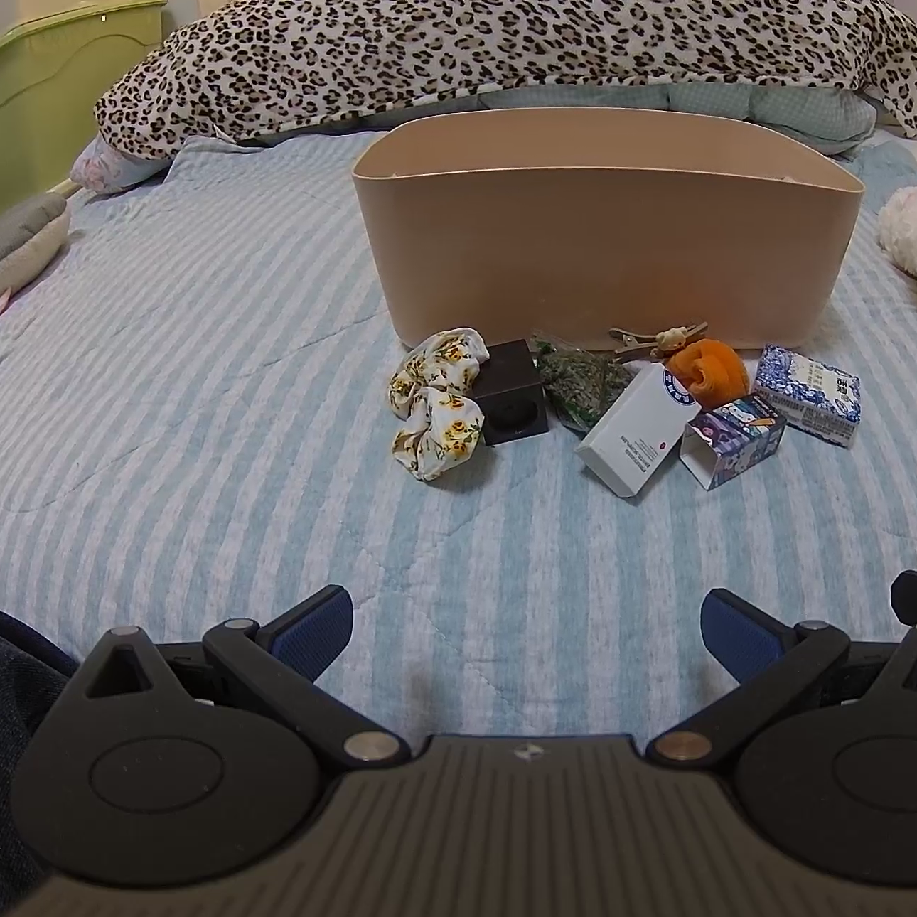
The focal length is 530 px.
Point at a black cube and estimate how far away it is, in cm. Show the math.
Position in the image: (507, 401)
Opposite edges: (493, 345), (520, 438)
Apparent size = √((520 − 493)² + (438 − 345)²) = 97 px
Real size ≈ 4.9 cm
Depth = focal length × real size ÷ apparent size = 530 × 4.9 ÷ 97 = 26.8 cm
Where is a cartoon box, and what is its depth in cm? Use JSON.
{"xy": [733, 438], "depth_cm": 23.1}
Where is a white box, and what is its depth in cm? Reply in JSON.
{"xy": [635, 433], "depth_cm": 23.3}
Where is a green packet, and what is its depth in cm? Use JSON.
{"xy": [578, 379], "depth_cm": 25.0}
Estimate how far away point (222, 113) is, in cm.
65.0
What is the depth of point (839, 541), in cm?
22.3
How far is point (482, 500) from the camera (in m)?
0.24
